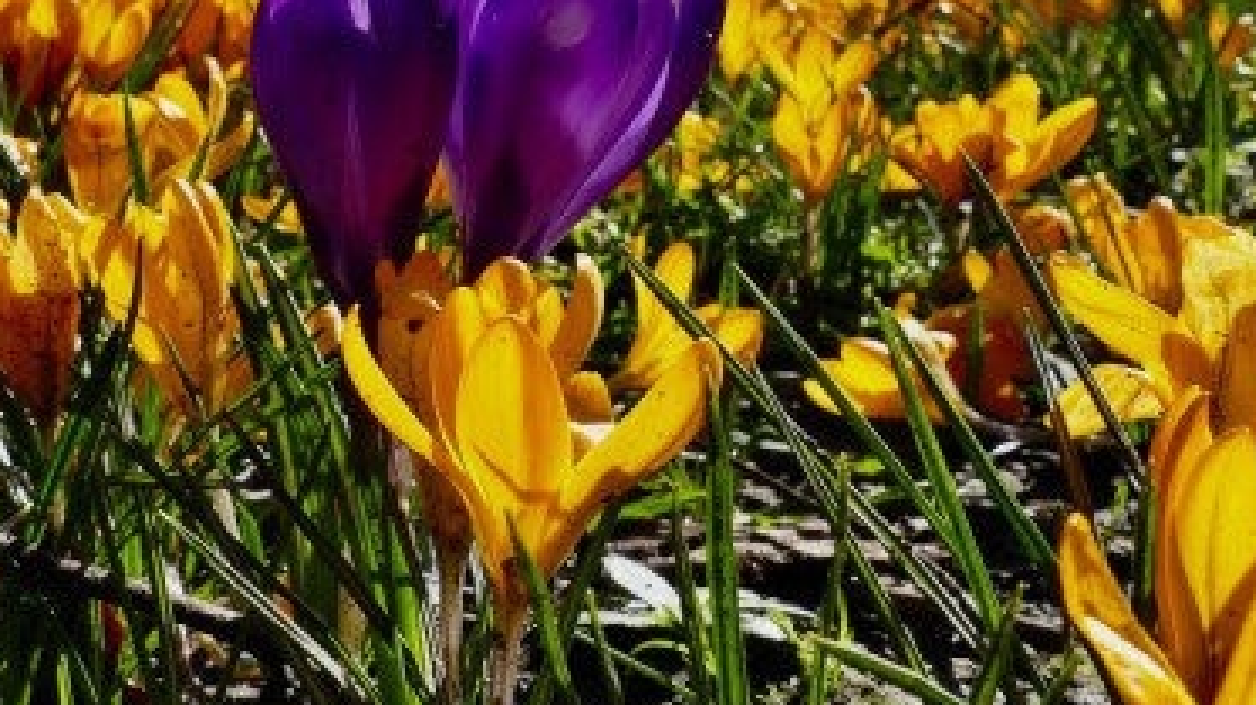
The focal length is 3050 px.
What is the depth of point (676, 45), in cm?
37.7
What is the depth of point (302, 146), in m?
0.376
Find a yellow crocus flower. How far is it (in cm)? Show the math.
Pixel: (525, 433)
Edges: (342, 359), (639, 480)
Apparent size = √((639 − 342)² + (480 − 359)²) = 321 px
Real size ≈ 3.9 cm
Distance from the camera = focal length × real size ÷ apparent size = 3050 × 3.9 ÷ 321 = 37.1 cm
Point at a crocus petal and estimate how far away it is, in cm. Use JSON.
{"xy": [356, 96], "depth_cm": 37.6}
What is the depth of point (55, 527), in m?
0.378
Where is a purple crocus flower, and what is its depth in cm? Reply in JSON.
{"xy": [565, 69], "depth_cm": 37.5}
